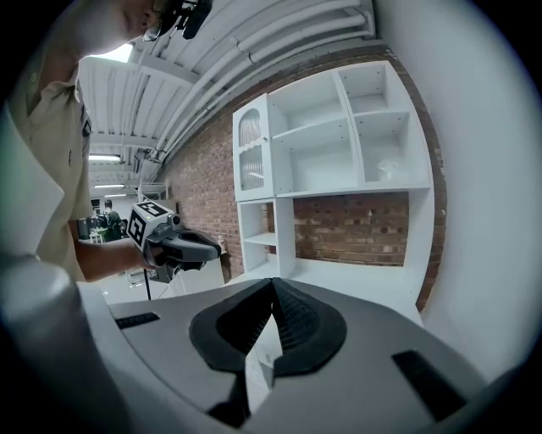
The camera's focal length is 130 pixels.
- Distance of the spot at pixel <328, 261> relative to the spot at pixel <253, 117>? (Unit: feet)
- 3.6 ft
- Distance of the spot at pixel <166, 125> relative to the spot at pixel <253, 178>? (Unit: feet)
- 6.7 ft
- Distance of the spot at pixel <201, 141> relative to the spot at pixel <163, 181>? (Unit: feet)
- 7.9 ft
- what is distance of the spot at pixel <253, 178> to the camera
(Unit: feet)
- Maybe 2.4 ft.
